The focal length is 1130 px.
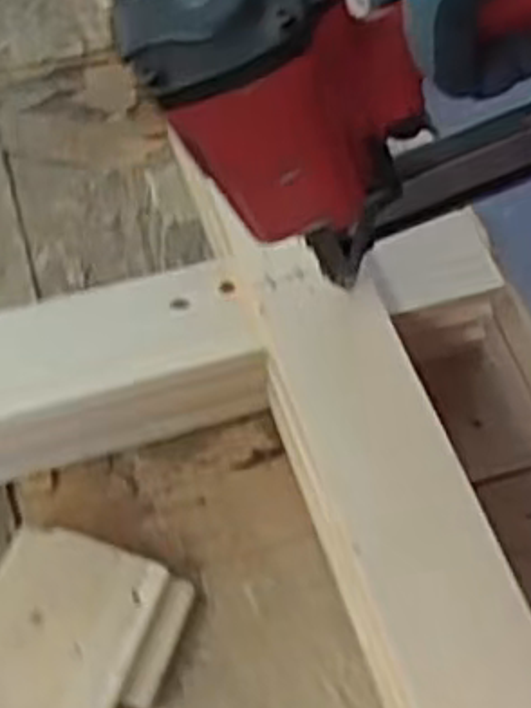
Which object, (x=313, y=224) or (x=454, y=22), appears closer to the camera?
(x=454, y=22)

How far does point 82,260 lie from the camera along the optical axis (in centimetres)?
77.1

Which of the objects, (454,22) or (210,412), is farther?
(210,412)

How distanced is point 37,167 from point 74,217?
63 millimetres

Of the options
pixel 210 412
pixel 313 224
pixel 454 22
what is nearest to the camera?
pixel 454 22

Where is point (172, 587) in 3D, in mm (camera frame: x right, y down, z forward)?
(-50, 126, 630)

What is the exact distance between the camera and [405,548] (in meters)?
0.58

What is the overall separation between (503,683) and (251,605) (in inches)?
6.22

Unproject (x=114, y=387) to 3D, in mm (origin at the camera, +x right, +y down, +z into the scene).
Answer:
(-84, 18, 641)

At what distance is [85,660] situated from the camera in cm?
60.3

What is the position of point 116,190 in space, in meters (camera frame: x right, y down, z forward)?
(-0.104, -0.114, 0.787)

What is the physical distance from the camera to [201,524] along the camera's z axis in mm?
678

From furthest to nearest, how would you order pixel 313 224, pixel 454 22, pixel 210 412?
pixel 210 412 → pixel 313 224 → pixel 454 22

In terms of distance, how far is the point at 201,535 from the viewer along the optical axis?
0.67 metres

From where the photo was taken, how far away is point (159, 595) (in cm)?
62.4

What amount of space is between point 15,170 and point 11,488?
255 mm

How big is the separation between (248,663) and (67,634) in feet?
0.32

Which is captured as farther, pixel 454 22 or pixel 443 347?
pixel 443 347

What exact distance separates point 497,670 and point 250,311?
9.50 inches

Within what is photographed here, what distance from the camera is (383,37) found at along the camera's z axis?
19.87 inches

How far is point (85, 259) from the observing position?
77.1 cm

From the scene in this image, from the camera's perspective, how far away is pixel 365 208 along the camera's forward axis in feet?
1.94

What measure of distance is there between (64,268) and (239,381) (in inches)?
6.77
